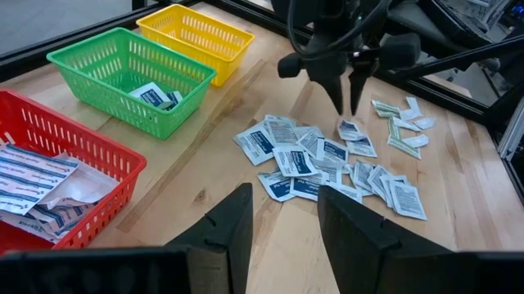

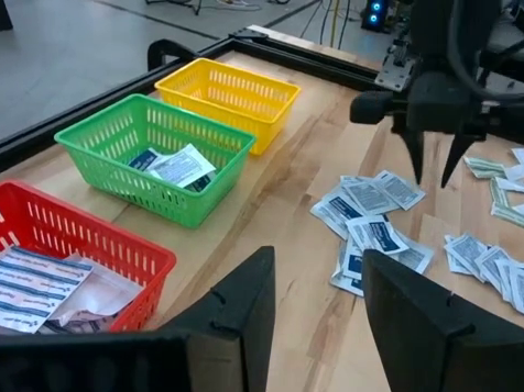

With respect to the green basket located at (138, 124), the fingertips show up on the right side of the frame.
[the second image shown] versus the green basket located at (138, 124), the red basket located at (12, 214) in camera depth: closer
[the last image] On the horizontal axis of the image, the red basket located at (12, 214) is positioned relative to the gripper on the left.
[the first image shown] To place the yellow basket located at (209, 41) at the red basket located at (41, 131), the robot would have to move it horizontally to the left in the image.
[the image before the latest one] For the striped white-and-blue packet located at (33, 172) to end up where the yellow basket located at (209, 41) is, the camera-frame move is 10 cm to the right, 21 cm up and 25 cm forward.
